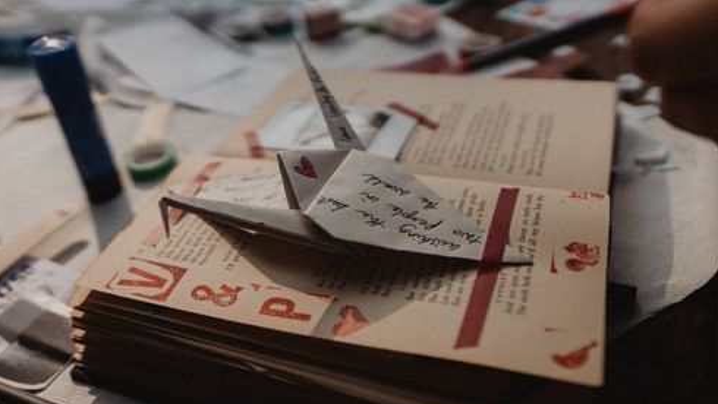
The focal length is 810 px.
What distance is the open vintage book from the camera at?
about 10.3 inches
